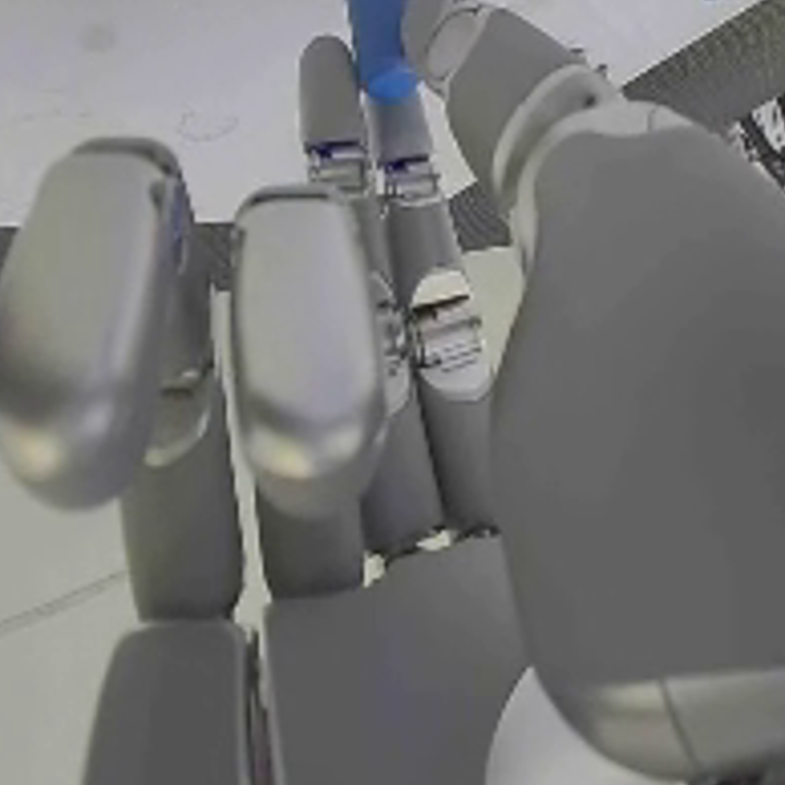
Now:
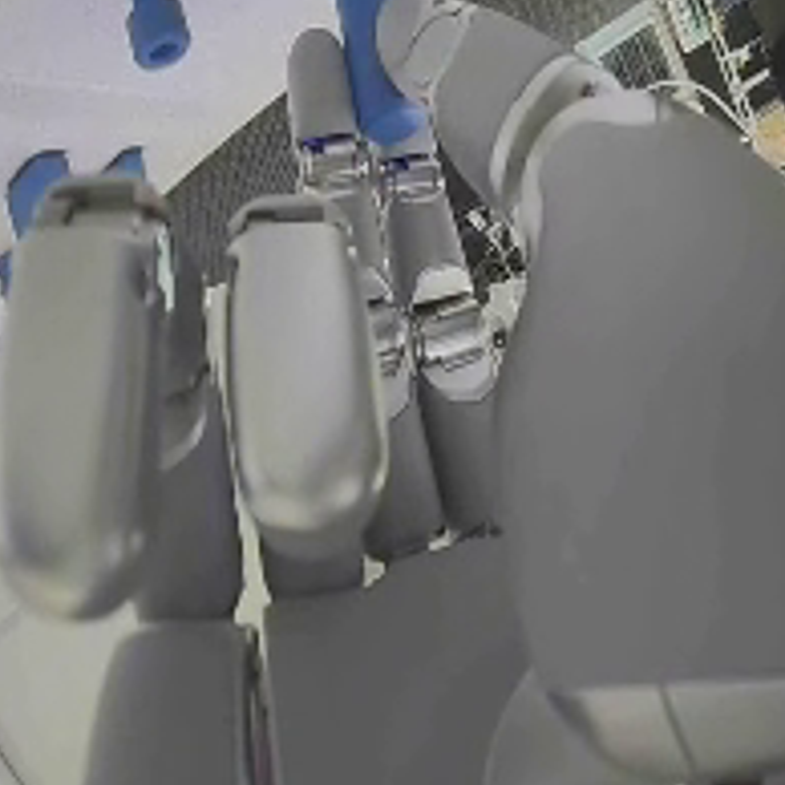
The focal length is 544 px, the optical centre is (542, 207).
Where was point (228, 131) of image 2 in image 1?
[630, 75]
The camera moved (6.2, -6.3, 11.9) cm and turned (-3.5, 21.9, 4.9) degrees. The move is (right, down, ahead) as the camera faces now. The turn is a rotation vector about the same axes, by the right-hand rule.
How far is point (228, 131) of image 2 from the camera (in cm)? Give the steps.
In image 1: (630, 75)
Lens distortion: too large to triangulate
Depth by eye ≈ 22.9 cm
